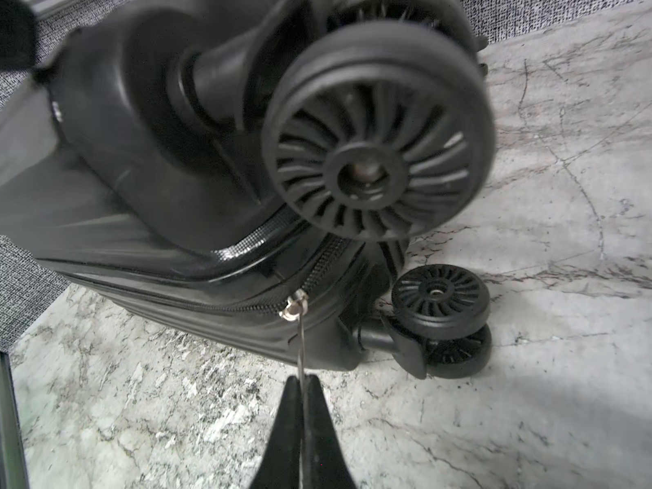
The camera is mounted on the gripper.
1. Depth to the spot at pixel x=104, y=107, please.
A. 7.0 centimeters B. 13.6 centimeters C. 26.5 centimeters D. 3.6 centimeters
A. 7.0 centimeters
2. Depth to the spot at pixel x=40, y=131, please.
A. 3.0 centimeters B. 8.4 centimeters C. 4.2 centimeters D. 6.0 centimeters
B. 8.4 centimeters
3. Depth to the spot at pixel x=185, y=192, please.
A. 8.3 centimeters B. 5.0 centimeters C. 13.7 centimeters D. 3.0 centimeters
A. 8.3 centimeters
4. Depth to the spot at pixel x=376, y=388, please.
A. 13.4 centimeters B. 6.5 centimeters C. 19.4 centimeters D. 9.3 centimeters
C. 19.4 centimeters
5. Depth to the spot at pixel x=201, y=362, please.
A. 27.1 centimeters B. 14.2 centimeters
A. 27.1 centimeters
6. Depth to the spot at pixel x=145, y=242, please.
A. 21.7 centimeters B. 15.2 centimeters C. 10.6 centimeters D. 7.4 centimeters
C. 10.6 centimeters
